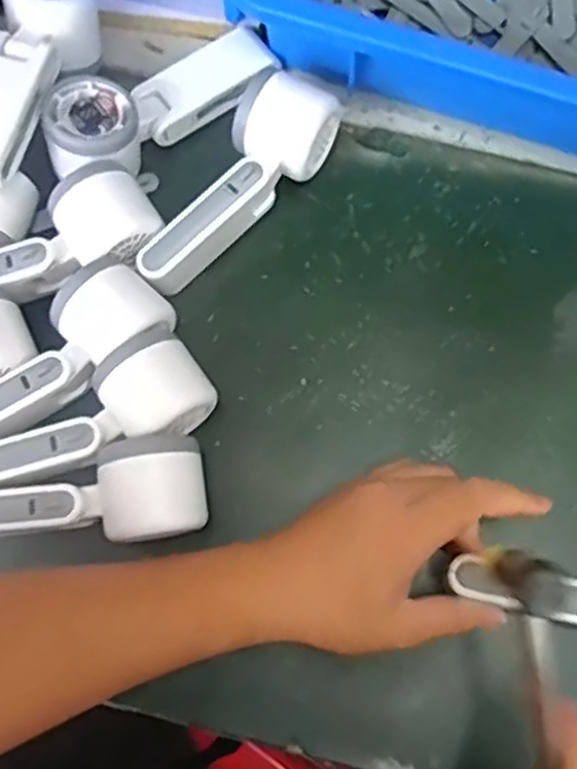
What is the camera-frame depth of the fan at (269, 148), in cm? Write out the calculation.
Edges: (311, 83), (171, 296)
Actual span across the line of sight ≈ 16.7 cm
Span in pixels = √((311 − 171)² + (296 − 83)²) = 255 px
Focal length ≈ 700 px
Distance = focal length × actual span / span in pixels = 700 × 16.7 / 255 = 45.8 cm
